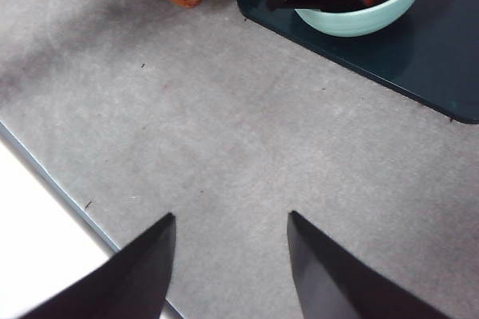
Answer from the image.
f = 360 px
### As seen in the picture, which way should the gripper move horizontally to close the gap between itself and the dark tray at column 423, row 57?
right

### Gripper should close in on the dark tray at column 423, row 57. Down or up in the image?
up

